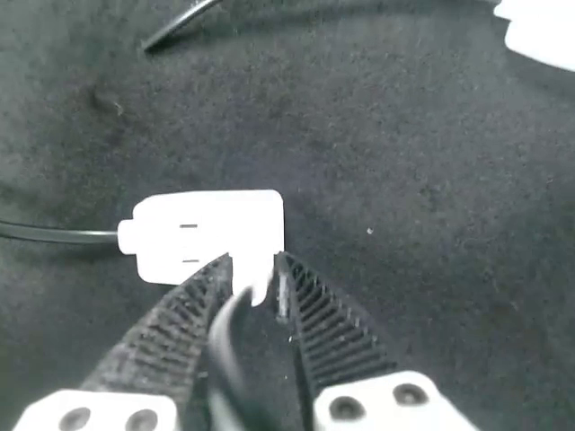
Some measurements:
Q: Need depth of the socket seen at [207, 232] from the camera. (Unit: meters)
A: 0.131
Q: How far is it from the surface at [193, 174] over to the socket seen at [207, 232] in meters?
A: 0.029
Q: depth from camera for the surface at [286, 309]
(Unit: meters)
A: 0.114
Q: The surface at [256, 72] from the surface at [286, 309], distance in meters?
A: 0.084
